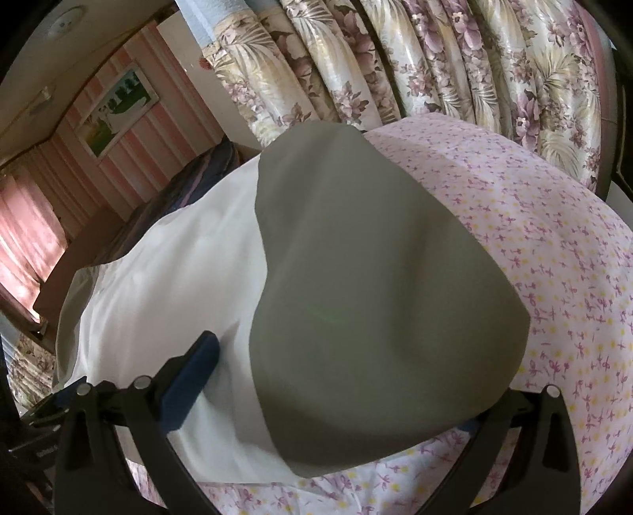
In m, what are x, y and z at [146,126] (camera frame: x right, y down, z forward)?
(-2.066, -1.619, 2.071)

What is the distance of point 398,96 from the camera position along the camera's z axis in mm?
306

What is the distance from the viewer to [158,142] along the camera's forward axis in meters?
2.27

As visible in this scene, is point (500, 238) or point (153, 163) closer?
point (500, 238)

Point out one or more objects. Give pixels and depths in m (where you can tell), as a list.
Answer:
- curtain (396, 60): 0.252 m
- bedsheet (554, 238)

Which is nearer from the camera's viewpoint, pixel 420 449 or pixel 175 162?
pixel 420 449

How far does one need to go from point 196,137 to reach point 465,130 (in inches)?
119.39

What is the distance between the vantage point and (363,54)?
0.796 ft

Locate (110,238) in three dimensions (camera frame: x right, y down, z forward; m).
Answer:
(-2.752, -0.289, 2.348)

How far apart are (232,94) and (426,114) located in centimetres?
30.2

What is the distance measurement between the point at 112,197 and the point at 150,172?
0.78 meters

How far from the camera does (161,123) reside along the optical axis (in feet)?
6.98

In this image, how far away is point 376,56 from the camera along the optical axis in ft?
0.82

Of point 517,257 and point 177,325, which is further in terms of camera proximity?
point 177,325

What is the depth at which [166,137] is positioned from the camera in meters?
2.26

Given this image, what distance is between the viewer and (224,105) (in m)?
1.83

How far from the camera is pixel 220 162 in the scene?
1.60 m

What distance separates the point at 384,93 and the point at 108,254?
261.7cm
